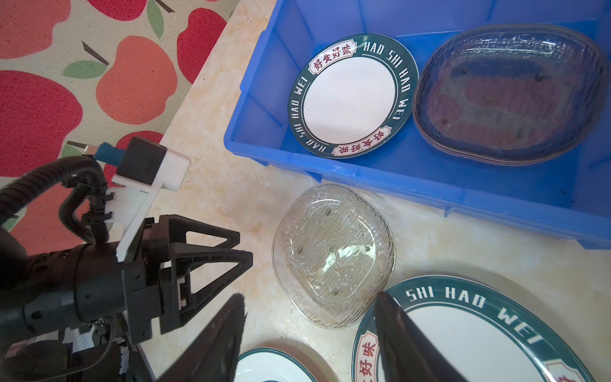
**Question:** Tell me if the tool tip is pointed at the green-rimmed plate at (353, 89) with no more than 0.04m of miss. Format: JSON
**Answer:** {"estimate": false}

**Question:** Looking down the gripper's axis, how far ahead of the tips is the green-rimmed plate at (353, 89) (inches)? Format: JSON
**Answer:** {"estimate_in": 10.5}

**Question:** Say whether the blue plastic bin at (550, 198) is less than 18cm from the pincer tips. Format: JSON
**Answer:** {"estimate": false}

